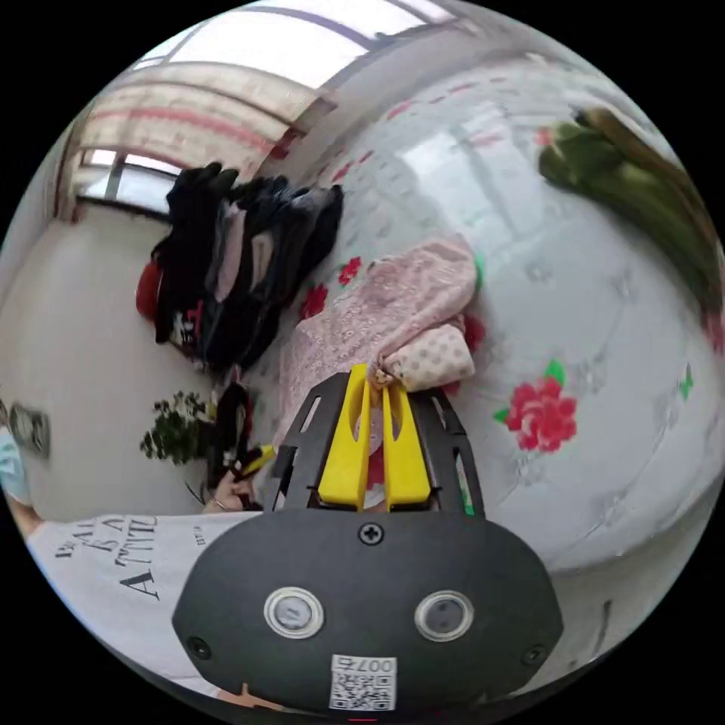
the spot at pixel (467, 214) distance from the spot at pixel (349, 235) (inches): 13.2
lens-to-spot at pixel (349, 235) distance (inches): 20.0
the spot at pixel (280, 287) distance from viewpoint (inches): 24.0
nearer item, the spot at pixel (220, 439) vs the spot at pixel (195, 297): spot at pixel (195, 297)
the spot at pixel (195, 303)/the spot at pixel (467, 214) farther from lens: spot at pixel (195, 303)
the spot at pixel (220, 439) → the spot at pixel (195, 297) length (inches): 20.5
